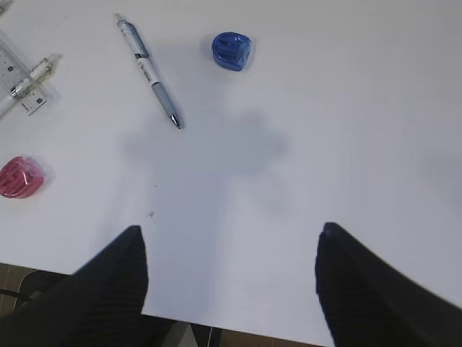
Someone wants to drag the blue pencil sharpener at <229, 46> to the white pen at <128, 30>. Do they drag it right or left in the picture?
left

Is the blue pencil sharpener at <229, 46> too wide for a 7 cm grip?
No.

